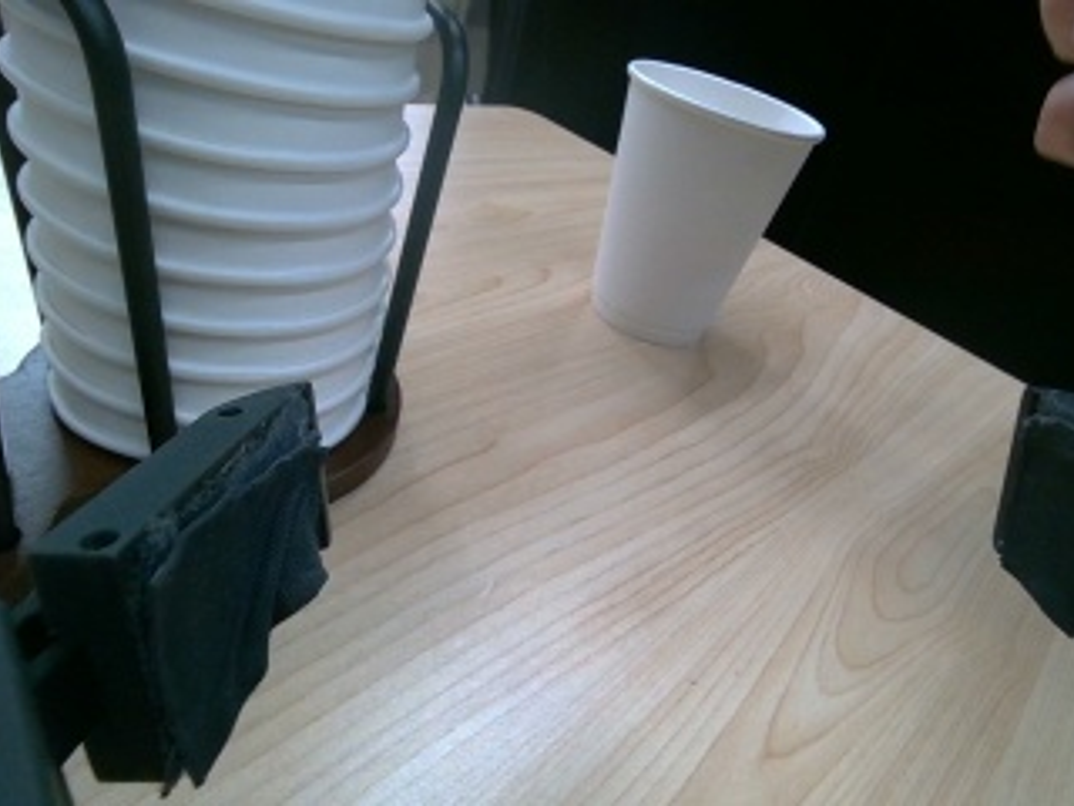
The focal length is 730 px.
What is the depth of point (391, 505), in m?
0.221
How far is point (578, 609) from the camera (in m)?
0.207
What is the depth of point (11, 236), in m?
0.276
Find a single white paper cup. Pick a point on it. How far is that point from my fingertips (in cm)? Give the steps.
Where the fingertips would meet: at (649, 451), depth ≈ 11.4 cm
Single white paper cup: at (699, 203), depth ≈ 30.1 cm
Forward = object depth - fingertip depth = 30.1 - 11.4 = 18.7 cm
Right of the fingertips ≈ 3.7 cm
Down from the fingertips ≈ -9.0 cm
Total distance = √(forward² + right² + down²) = √(18.7² + 3.7² + (-9.0)²) = 21.1 cm
